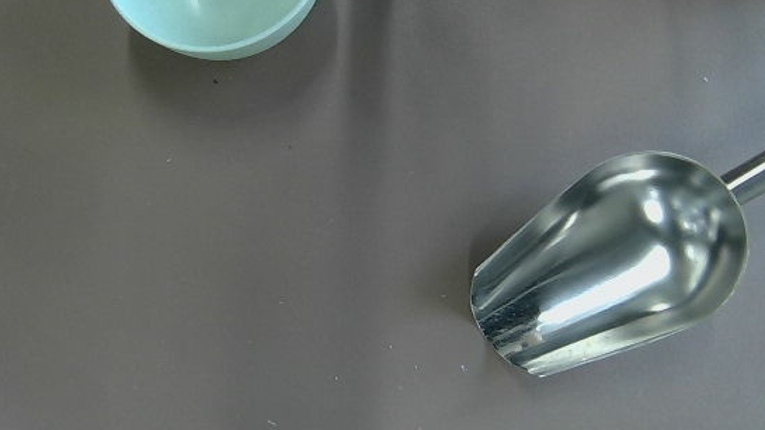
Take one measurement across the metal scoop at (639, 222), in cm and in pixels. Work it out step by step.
True size ≈ 9.8 cm
Edge pixels: (617, 156), (676, 332)
Apparent size = √((676 - 617)² + (332 - 156)²) = 186 px
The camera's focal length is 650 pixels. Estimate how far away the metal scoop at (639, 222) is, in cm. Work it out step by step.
Depth = focal length · true size / apparent size = 650 · 9.8 / 186 = 34.2 cm
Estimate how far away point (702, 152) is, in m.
0.385
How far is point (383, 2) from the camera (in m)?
0.411
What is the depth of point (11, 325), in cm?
40.7
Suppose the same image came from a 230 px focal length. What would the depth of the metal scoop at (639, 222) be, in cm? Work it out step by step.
Depth = focal length · true size / apparent size = 230 · 9.8 / 186 = 12.1 cm
